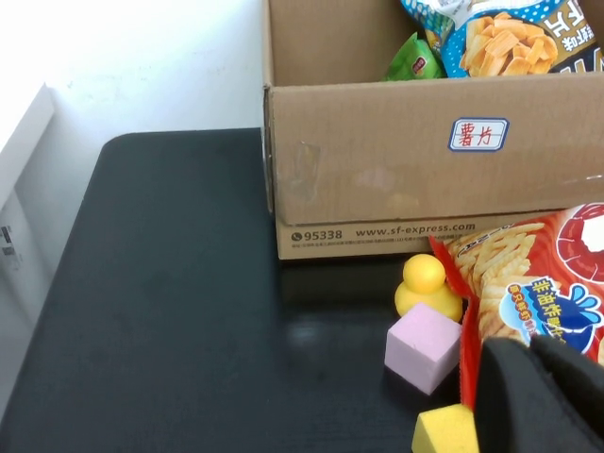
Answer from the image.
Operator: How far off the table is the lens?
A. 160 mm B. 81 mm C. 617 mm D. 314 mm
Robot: D. 314 mm
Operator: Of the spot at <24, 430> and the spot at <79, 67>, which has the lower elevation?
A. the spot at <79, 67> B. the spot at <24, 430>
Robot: B. the spot at <24, 430>
